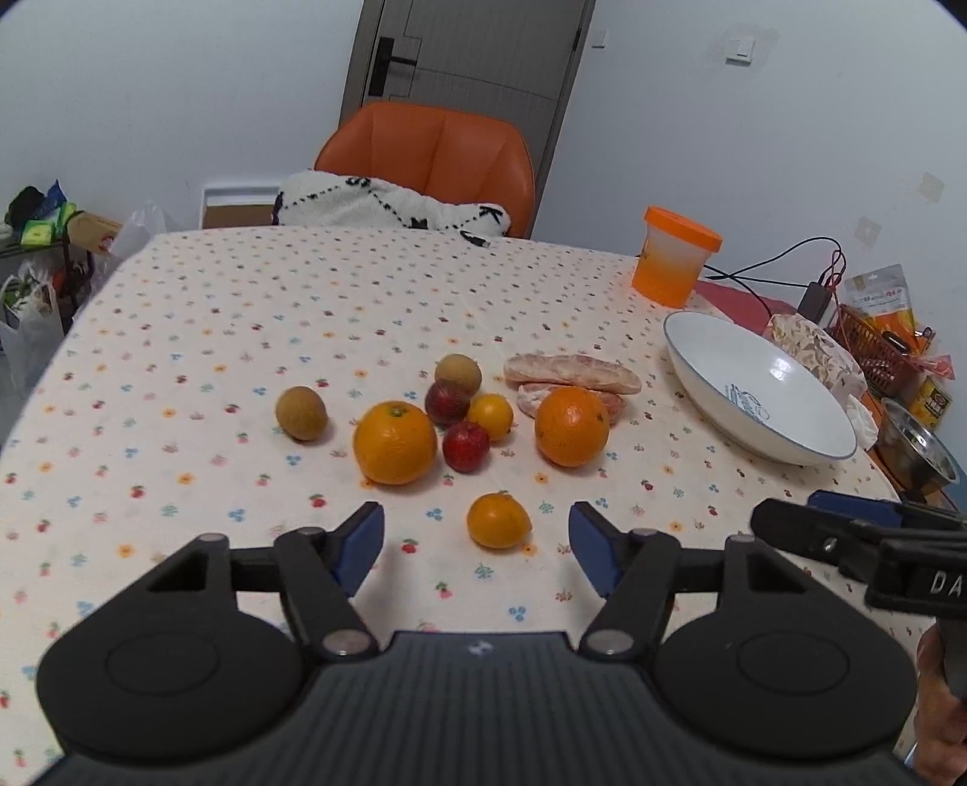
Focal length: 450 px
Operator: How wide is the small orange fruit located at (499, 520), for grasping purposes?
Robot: around 26 millimetres
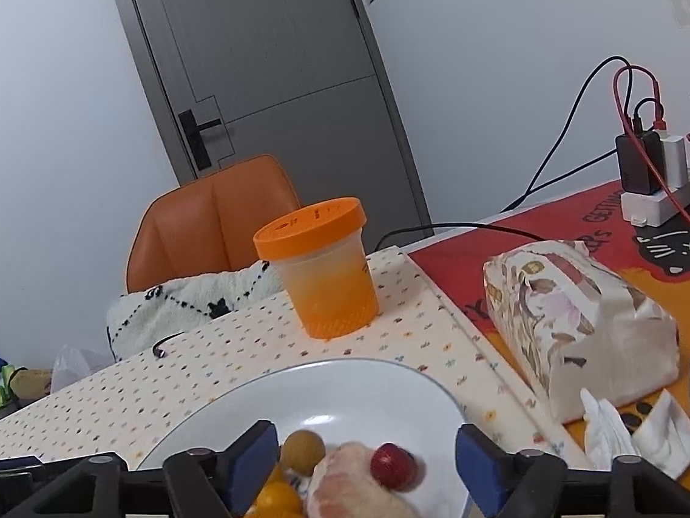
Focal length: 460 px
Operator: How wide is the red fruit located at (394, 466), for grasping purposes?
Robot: around 24 millimetres
